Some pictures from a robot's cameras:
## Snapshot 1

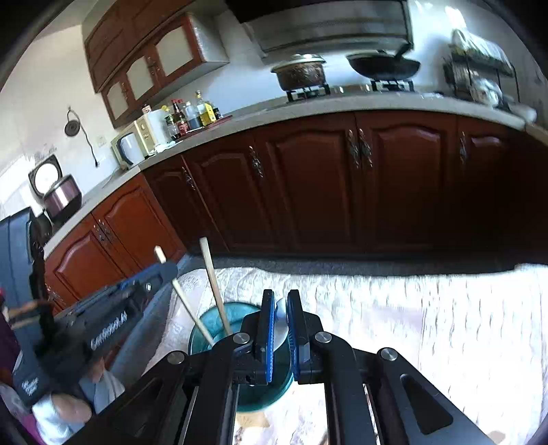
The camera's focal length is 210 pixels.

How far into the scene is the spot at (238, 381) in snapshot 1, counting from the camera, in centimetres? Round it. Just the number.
7
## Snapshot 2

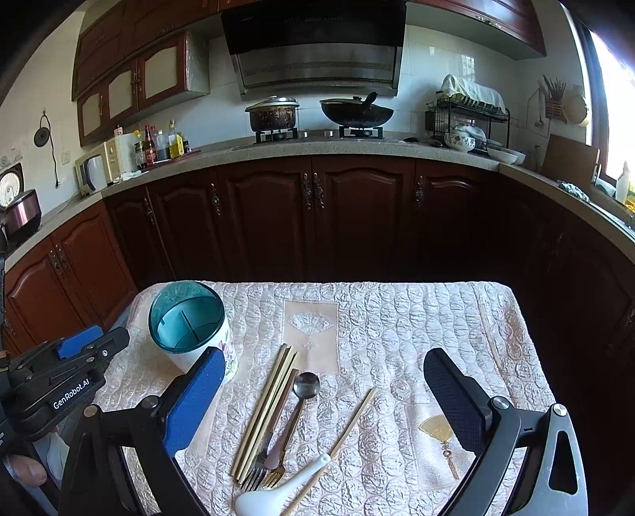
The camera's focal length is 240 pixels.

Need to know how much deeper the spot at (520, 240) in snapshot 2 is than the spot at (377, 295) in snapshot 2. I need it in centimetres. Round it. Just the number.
25
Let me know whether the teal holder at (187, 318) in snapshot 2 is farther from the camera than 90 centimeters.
no
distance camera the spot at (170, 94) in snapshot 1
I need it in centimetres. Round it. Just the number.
117
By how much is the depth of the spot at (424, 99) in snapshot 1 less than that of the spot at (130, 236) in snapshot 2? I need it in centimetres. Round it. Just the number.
61
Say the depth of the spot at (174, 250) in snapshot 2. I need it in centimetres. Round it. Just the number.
110
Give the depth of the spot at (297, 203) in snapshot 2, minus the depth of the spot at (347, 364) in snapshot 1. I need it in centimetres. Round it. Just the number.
88
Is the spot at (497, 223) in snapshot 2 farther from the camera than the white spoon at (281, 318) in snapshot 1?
yes
